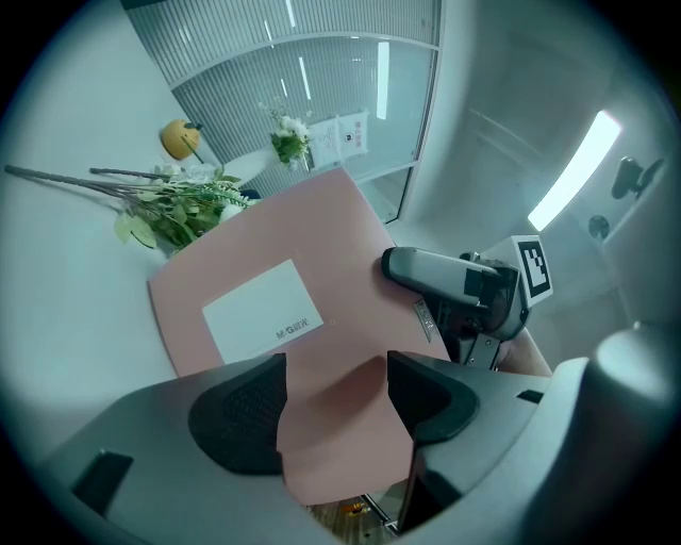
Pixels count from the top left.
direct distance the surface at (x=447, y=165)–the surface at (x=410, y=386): 2608 millimetres
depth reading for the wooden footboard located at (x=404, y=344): Not found
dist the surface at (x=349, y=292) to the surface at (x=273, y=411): 89 millimetres
